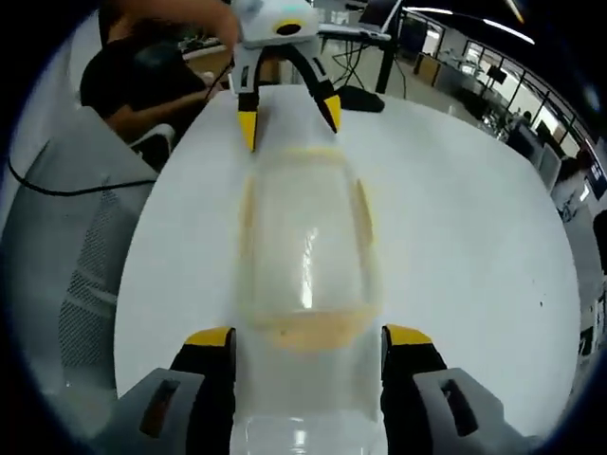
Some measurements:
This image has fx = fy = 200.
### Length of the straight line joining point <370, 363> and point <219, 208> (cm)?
19.6 cm.

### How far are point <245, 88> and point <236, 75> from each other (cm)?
2.2 cm.

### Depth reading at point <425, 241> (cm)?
18.0 cm.

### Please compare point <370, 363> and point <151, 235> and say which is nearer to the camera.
Point <370, 363>.

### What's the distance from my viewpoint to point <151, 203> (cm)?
18.7 cm.

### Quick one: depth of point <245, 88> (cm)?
17.3 cm.

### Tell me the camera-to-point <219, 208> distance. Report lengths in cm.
18.7 cm.

